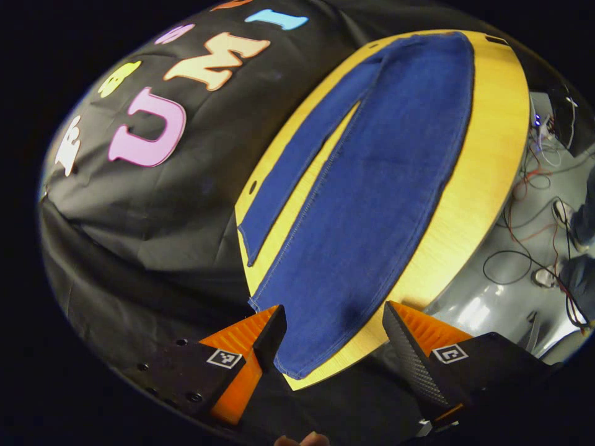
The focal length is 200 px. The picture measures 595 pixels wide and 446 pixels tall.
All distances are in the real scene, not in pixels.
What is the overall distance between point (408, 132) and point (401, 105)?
3.01 inches

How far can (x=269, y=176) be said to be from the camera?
0.58 meters

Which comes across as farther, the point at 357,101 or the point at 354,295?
the point at 357,101

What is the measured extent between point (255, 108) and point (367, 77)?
0.46 m

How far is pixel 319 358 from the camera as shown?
0.20 metres

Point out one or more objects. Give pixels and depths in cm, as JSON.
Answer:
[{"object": "table", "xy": [480, 180], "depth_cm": 11.4}, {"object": "jeans", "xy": [380, 180], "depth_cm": 22.0}]

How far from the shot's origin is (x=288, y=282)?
0.31 meters

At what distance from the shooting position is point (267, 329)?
0.11 m

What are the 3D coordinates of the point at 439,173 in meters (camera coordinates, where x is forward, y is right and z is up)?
(0.152, 0.136, 0.057)

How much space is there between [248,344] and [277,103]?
84.7 centimetres

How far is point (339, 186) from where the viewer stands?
0.928 ft

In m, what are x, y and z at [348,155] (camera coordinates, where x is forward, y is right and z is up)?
(0.291, 0.077, 0.122)

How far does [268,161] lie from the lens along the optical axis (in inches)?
26.94

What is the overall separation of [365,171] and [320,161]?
15.0cm

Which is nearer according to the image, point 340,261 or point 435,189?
point 435,189

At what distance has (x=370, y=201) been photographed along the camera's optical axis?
22.3 centimetres

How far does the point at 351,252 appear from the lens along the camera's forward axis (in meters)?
0.22

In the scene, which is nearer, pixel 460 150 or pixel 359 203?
pixel 460 150
